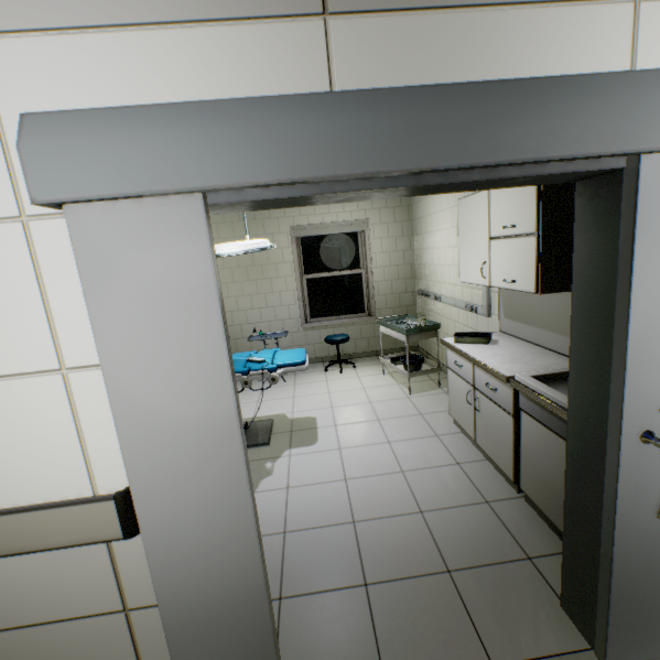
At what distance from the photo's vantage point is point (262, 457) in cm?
353

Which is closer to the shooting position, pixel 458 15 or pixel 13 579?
pixel 458 15

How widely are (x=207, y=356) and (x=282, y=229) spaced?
514 cm

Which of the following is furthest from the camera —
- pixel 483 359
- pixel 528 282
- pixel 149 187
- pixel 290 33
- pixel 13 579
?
pixel 483 359

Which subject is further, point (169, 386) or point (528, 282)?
point (528, 282)

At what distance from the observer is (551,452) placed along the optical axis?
7.08 ft

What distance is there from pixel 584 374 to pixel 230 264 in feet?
17.9

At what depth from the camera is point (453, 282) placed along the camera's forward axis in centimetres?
468

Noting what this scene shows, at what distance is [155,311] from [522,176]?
4.16 ft

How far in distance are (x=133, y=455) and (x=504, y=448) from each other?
2.56 metres

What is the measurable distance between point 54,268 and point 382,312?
555 cm

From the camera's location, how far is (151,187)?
3.26 feet

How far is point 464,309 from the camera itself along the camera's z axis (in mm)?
4331

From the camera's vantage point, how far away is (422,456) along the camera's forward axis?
10.7 ft

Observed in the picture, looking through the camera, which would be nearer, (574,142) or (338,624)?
(574,142)

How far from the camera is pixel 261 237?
19.5 feet

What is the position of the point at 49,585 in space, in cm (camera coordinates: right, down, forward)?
(-107, 98, 137)

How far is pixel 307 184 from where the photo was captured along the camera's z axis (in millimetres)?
1115

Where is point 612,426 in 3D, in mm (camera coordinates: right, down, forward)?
(1098, 377, 1364)

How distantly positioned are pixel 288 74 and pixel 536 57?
2.62ft

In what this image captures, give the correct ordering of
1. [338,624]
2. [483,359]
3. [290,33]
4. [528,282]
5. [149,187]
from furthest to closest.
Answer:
[483,359]
[528,282]
[338,624]
[290,33]
[149,187]

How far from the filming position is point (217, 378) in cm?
117

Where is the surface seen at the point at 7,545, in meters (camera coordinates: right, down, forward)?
(-1.14, 0.76, 1.27)
